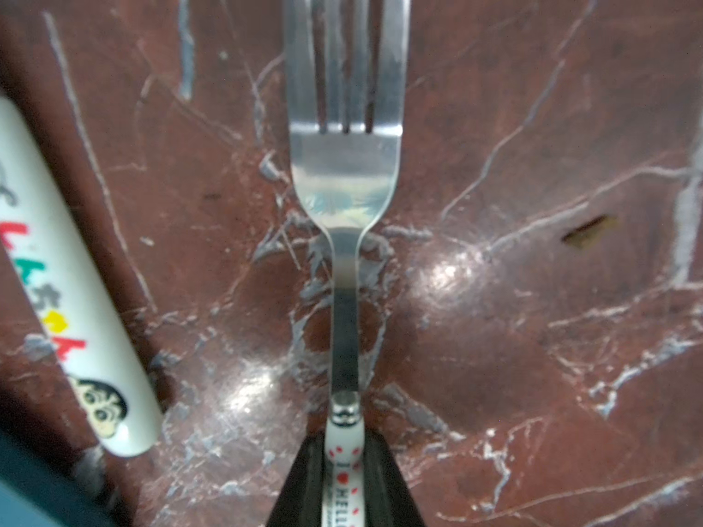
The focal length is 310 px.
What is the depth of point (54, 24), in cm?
6.1
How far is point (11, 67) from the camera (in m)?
0.06
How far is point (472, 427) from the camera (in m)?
0.09
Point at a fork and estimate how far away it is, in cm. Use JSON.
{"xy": [345, 148], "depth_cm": 6.6}
